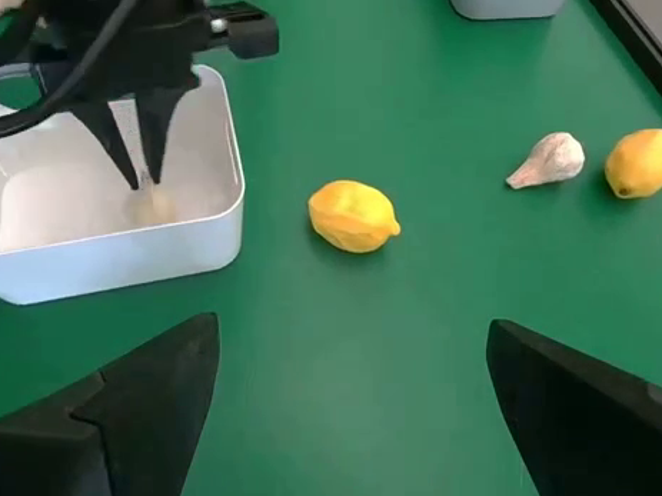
Which one is deeper in the image, the point at column 439, row 452 or the white tub at column 70, row 209?
The white tub at column 70, row 209

Is the distance from the camera to the point at column 29, row 69 greater than the distance to the point at column 626, row 276? Yes or no?
No

How far does the point at column 99, row 473 lie from the point of view of this shot?
0.055 meters

In this picture, how far from the camera is the point at column 189, row 129?
0.382 meters

Depth of the point at column 86, row 179 from the viewer?
0.374 meters

Checking: how far is the point at column 320, row 408 from my camera right now?
0.307 meters

